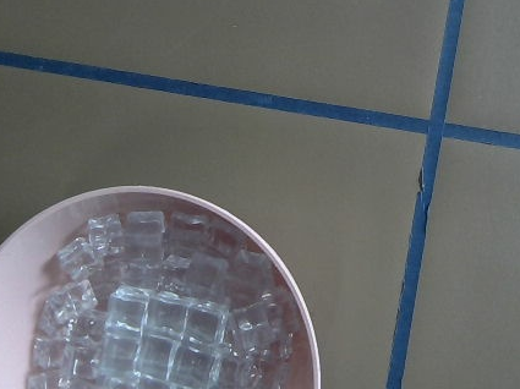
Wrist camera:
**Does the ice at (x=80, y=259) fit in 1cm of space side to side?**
No.

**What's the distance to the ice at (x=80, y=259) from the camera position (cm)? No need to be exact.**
Approximately 35cm.

